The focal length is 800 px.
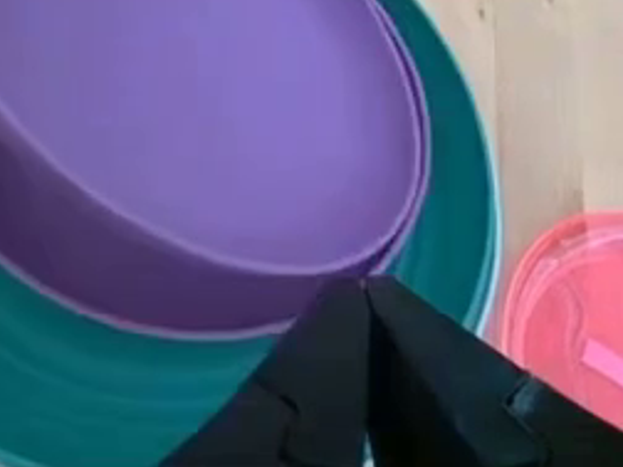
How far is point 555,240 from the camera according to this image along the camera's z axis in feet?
1.229

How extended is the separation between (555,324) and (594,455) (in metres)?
0.306

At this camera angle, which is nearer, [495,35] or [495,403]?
[495,403]

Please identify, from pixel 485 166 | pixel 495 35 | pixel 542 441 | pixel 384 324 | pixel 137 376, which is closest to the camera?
pixel 542 441

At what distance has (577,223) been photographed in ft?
1.260

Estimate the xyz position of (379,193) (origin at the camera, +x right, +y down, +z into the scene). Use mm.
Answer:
(24, -15, 291)

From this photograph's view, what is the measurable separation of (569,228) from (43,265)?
0.804 ft

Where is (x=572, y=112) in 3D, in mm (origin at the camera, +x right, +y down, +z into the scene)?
(134, -63, 414)

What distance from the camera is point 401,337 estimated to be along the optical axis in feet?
0.284

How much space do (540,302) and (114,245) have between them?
8.00 inches

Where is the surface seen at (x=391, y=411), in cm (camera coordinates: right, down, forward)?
(0.9, 1.9, 8.8)

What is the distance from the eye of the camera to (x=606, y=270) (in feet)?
1.246

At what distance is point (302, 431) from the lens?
6.6cm

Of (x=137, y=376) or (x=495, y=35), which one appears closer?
(x=137, y=376)

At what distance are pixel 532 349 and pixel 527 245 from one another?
49 mm

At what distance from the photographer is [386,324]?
9.1 cm

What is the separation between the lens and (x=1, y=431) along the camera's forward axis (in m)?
0.227

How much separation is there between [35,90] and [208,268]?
0.074m

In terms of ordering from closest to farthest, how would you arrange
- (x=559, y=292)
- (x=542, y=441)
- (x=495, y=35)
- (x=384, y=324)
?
1. (x=542, y=441)
2. (x=384, y=324)
3. (x=559, y=292)
4. (x=495, y=35)

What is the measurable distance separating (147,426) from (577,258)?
0.219 metres

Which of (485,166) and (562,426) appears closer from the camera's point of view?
(562,426)

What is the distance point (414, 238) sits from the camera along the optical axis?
0.310 meters

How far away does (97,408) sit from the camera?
0.818 feet
